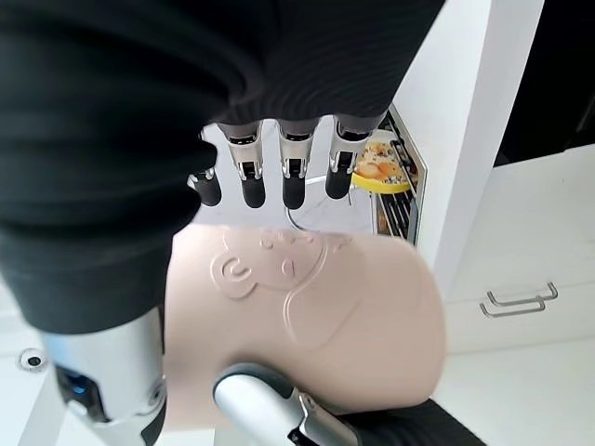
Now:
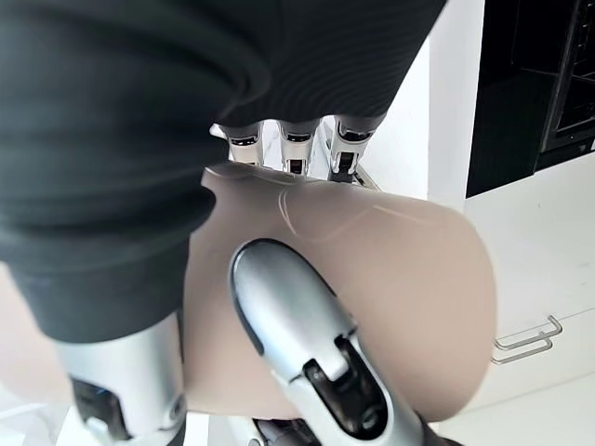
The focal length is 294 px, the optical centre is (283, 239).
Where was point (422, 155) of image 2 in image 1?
[457, 127]
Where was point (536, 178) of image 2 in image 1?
[562, 157]
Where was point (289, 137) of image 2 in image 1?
on the gripper
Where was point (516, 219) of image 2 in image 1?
[536, 193]
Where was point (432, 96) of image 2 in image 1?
[477, 75]
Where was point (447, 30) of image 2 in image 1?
[502, 16]
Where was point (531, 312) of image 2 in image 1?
[532, 277]
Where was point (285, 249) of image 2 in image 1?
moved
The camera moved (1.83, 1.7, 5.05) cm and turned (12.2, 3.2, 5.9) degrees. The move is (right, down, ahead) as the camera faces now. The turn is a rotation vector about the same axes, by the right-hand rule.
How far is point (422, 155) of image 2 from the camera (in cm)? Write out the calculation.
Same point in image 1: (457, 127)
Lens distortion: small
With the camera's turn undone = (457, 127) rotated by (-12.2, -3.2, -5.9) degrees = (418, 182)
Shift in y = 182 - 155 = 27 px
Pixels from centre = 182 - 239 = -57 px
Depth = (focal length * move down - pixels from centre * move ahead) / shift = (294 * 1.7 - (-57) * 5.05) / 27 = (499.8 - (-287.85)) / 27 = 787.65 / 27 = 29.2 cm
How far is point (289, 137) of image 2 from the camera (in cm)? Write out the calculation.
Same point in image 1: it moves with the camera, so can't triangulate
Depth ≈ 13.0 cm
